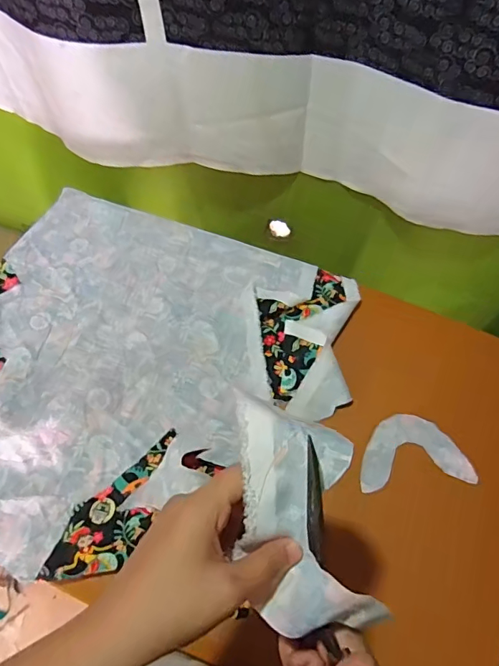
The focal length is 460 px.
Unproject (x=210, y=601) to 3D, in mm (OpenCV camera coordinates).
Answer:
(-20, 136, 235)

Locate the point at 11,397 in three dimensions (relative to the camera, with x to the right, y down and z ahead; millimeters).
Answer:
(-290, 79, 564)

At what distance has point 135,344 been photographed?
1.995ft

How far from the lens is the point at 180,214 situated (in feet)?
3.645

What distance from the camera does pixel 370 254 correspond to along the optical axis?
38.51 inches

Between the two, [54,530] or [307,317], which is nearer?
[54,530]

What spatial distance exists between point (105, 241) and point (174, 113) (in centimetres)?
26.3

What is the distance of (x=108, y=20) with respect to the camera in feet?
2.113

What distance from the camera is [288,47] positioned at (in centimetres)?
64.5

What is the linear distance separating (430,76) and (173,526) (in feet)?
2.082

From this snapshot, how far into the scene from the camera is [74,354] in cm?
60.5

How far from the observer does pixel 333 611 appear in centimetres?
24.8

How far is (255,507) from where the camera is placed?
0.866ft

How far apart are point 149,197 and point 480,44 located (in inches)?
31.30

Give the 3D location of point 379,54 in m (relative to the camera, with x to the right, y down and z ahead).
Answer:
(0.178, -0.380, 0.621)

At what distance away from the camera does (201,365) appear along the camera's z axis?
599mm

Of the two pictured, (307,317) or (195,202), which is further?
(195,202)

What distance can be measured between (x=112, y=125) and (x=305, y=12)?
377mm

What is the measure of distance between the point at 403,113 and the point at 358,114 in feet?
0.239

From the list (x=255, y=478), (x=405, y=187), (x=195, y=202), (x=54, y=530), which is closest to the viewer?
(x=255, y=478)

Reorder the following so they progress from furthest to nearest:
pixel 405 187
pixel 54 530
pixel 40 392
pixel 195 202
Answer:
pixel 195 202, pixel 405 187, pixel 40 392, pixel 54 530

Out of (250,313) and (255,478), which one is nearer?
(255,478)

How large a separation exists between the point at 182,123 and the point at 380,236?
448 millimetres
